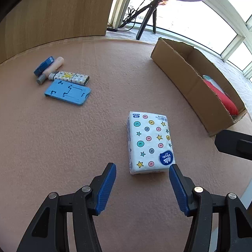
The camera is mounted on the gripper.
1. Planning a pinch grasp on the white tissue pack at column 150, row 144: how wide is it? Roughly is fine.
5 centimeters
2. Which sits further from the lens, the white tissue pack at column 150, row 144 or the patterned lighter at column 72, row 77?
The patterned lighter
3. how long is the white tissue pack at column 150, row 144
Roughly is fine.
8 centimeters
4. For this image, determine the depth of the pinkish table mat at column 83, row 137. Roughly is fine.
14 centimeters
